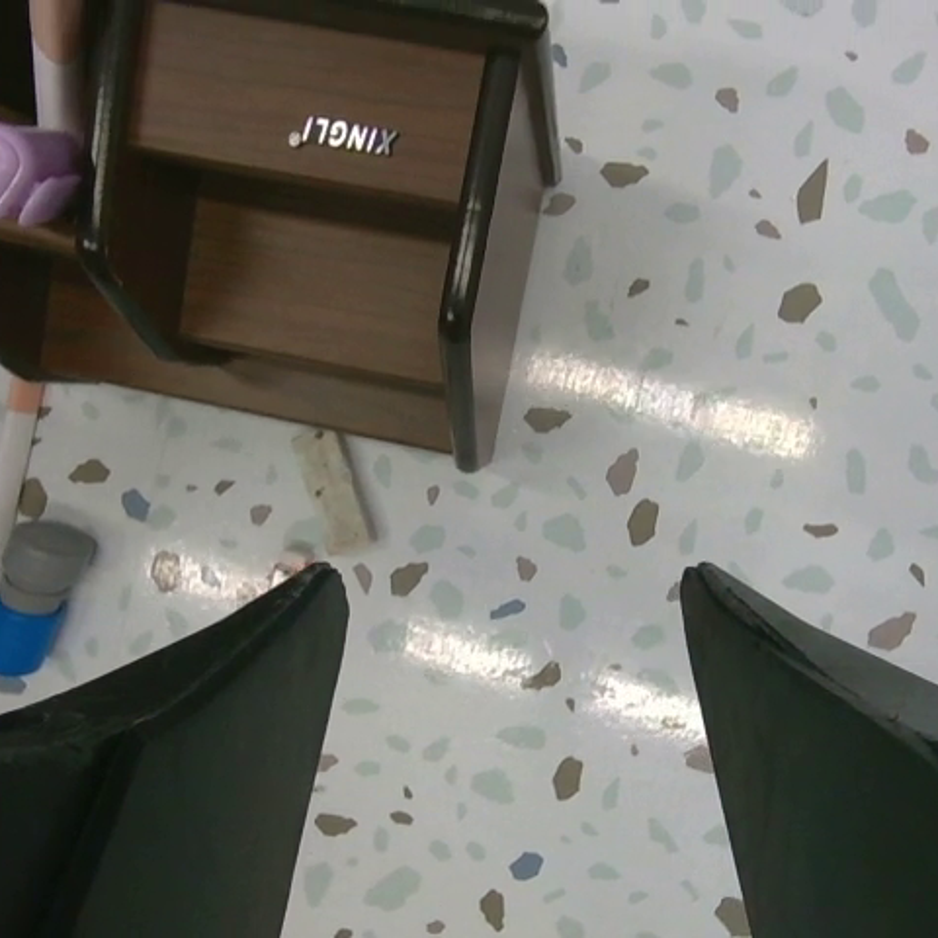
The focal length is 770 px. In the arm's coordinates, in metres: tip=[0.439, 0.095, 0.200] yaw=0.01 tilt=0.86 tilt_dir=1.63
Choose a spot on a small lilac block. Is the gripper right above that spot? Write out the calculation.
Small lilac block: pixel (14, 170)
Spot straight below the gripper: (542, 513)
Offset right in the picture ≈ -0.120 m
Offset up in the picture ≈ 0.091 m
Picture right, in the arm's axes = (cos(yaw), sin(yaw)) = (cos(0.01), sin(0.01)) = (1.000, 0.010)
Picture up, in the arm's axes = (-sin(yaw), cos(yaw)) = (-0.010, 1.000)
Move = offset right × picture right + offset up × picture up = -0.120 × (1.000, 0.010) + 0.091 × (-0.010, 1.000) = (-0.121, 0.090) m
New position = tip + move = (0.439, 0.095) + (-0.121, 0.090) = (0.318, 0.185) m
Length of the move = √((-0.121)² + 0.090²) = 0.151 m
Lined up (within 0.02 m)? 0.151 ≥ 0.02, so no
